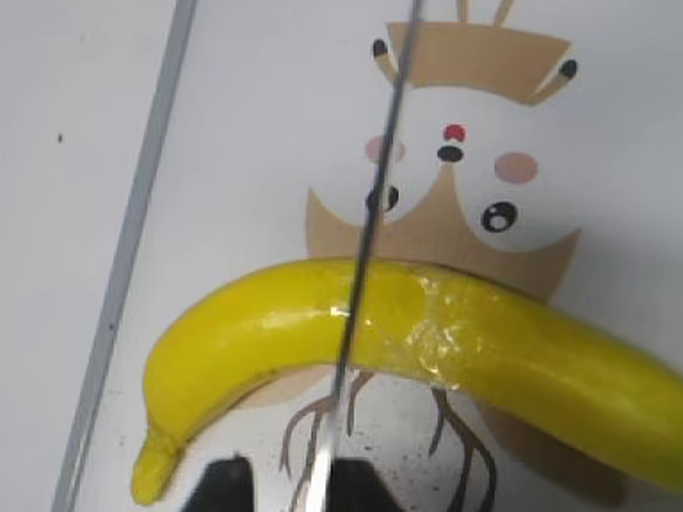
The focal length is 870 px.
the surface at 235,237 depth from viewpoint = 30.4cm
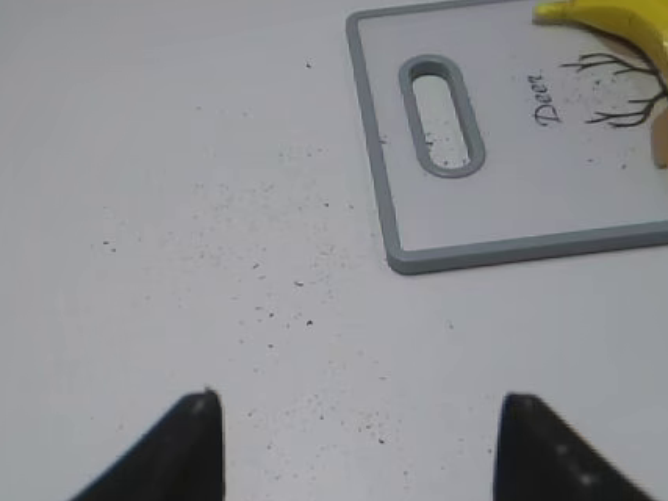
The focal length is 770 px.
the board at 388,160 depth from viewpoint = 45.2cm
